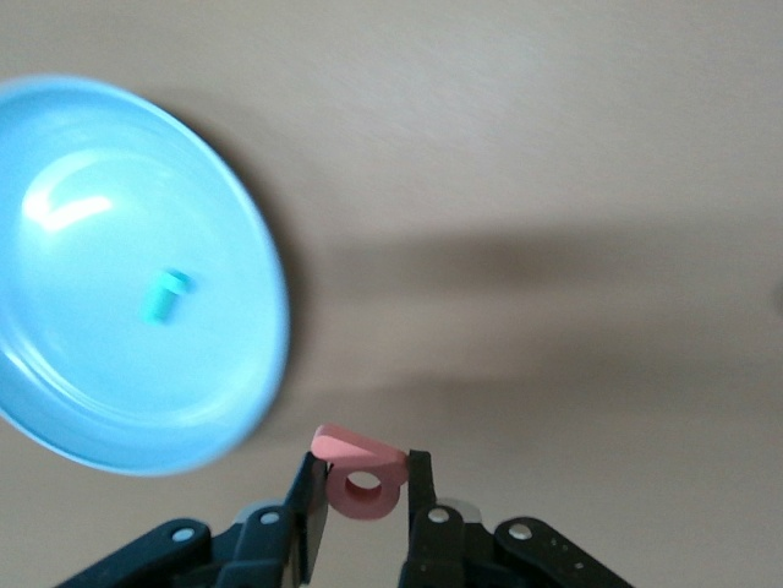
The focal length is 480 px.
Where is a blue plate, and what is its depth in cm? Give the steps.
Pixel: (144, 300)
Edge pixels: (144, 101), (144, 474)
Apparent size = 474 - 101 = 373 px
Real size ≈ 18.8 cm
Depth = focal length · real size / apparent size = 480 · 18.8 / 373 = 24.2 cm
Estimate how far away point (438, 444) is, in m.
0.250
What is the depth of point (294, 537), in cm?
11.4
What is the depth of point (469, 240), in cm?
22.0
